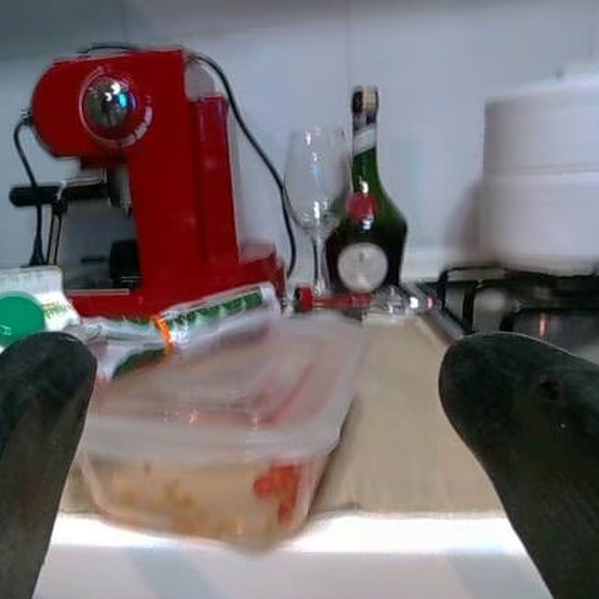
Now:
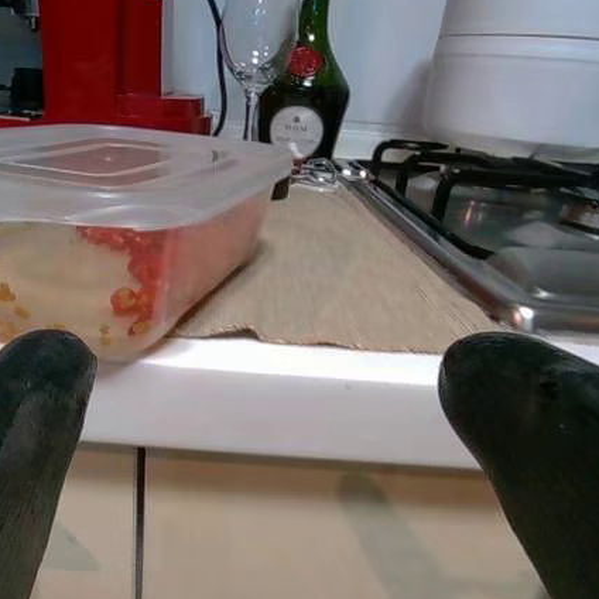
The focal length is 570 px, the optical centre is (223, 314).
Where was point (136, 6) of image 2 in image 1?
[212, 189]
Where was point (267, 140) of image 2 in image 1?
[336, 277]
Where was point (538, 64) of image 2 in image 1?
[582, 190]
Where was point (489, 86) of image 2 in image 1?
[538, 213]
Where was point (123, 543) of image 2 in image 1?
out of view
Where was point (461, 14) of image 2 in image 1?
[500, 153]
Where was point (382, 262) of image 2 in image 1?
hidden
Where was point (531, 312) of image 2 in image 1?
out of view
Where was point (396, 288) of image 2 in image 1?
hidden
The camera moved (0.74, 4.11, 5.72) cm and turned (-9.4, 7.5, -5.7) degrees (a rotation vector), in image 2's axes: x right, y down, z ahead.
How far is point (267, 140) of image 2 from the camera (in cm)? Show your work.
Match in image 1: (336, 277)
Lens distortion: small
Without the rotation = (336, 277) rotated by (9.4, -7.5, 5.7) degrees = (269, 191)
Shift in y = 191 - 140 = 51 px
Pixels from centre = 191 - 314 = -123 px
Depth = (focal length · move down - pixels from centre · move ahead) / shift = (570 · 4.11 - (-123) · 5.72) / 51 = (2342.7 - (-703.56)) / 51 = 3046.26 / 51 = 59.7 cm
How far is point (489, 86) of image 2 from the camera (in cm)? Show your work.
Match in image 1: (538, 213)
Lens distortion: small
Without the rotation = (538, 213) rotated by (9.4, -7.5, 5.7) degrees = (469, 151)
Shift in y = 151 - 86 = 65 px
Pixels from centre = 151 - 314 = -163 px
Depth = (focal length · move down - pixels from centre · move ahead) / shift = (570 · 4.11 - (-163) · 5.72) / 65 = (2342.7 - (-932.36)) / 65 = 3275.06 / 65 = 50.4 cm
